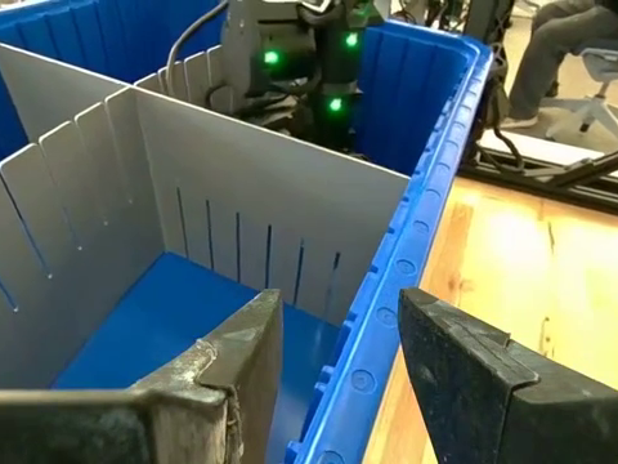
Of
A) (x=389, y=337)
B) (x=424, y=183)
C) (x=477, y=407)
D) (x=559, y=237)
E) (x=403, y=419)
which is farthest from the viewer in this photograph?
(x=559, y=237)

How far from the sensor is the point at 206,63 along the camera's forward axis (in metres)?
0.387

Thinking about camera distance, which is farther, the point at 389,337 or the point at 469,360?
the point at 389,337

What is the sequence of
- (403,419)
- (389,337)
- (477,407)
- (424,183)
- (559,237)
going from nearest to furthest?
(477,407), (389,337), (424,183), (403,419), (559,237)

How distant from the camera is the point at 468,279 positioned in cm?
46.7

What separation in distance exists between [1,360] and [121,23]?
37.4 cm

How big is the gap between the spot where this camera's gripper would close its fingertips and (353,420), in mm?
52

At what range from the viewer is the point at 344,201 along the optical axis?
0.300 meters

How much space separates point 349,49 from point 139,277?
29.5cm

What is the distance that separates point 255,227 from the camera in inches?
14.06

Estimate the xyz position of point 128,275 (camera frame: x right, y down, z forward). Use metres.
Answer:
(-0.173, 0.041, 0.396)

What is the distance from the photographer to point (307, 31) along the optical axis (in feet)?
1.147

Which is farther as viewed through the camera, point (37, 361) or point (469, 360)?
point (37, 361)

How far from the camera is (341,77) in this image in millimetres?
384

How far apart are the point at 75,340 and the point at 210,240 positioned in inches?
5.60

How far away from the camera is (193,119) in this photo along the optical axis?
31.1cm

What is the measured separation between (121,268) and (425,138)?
0.355m

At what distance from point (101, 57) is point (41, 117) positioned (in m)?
0.117

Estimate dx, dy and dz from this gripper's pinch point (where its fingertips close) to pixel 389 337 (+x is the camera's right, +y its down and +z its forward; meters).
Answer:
(0.022, 0.021, 0.055)

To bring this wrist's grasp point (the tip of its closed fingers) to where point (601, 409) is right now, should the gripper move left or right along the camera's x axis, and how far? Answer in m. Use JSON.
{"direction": "right", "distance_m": 0.021}

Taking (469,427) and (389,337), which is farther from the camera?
(389,337)

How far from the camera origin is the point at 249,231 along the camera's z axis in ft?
1.197

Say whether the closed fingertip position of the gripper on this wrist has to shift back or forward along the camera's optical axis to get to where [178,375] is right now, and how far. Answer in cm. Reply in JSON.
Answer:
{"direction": "back", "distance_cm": 4.8}

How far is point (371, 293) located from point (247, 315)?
0.106 metres

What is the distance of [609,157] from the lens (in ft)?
1.749

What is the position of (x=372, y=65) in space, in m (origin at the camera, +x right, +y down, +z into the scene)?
(0.073, -0.190, 0.476)

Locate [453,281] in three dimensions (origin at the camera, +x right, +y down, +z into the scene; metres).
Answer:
(0.161, 0.055, 0.464)
